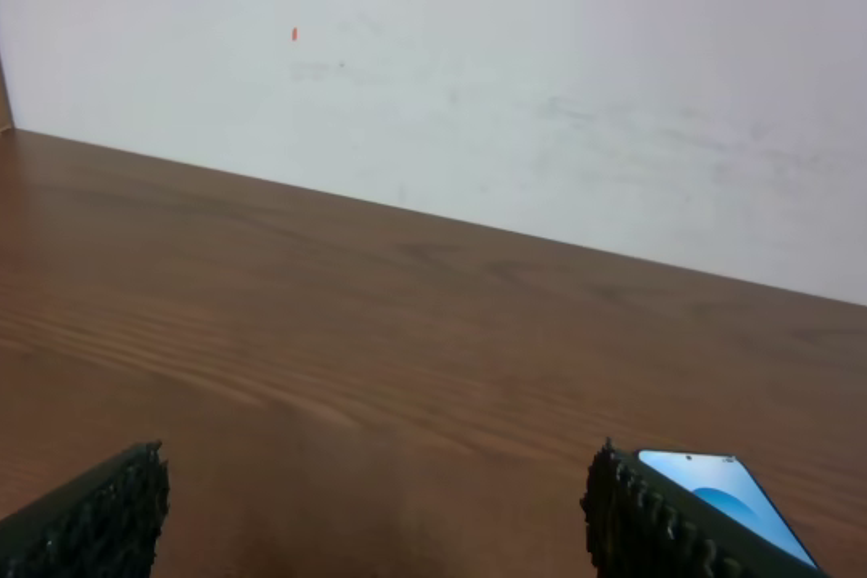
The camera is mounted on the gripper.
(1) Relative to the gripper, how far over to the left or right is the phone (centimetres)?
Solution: 21.2 cm to the right
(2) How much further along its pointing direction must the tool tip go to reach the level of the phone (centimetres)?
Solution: About 17.1 cm
